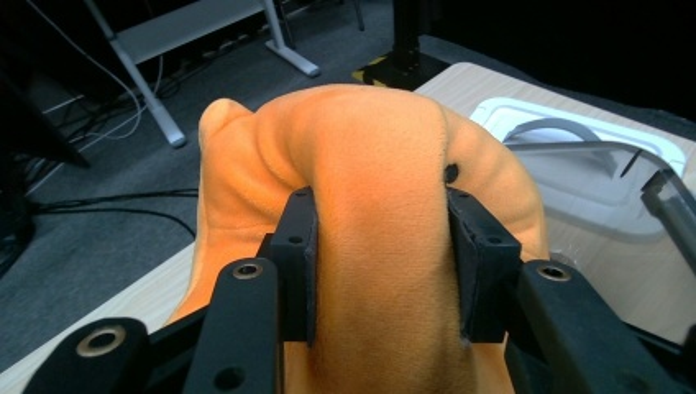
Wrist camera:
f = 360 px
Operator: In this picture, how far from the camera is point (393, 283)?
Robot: Somewhere near 8.6 centimeters.
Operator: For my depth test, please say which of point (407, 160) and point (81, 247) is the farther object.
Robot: It would be point (81, 247).
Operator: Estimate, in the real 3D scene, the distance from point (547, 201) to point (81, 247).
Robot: They're about 151.1 centimeters apart.
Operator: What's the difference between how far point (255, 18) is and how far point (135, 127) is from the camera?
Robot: That's about 49.0 centimeters.
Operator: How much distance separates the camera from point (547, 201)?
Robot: 40.2 centimeters from the camera.
